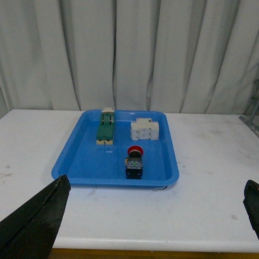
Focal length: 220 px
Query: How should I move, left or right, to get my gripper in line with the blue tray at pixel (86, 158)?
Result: For the blue tray at pixel (86, 158), it's left.
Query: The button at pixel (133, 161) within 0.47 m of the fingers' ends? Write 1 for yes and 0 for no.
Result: 1
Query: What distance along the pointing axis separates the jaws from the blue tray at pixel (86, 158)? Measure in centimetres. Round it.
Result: 34 cm along the approach axis.
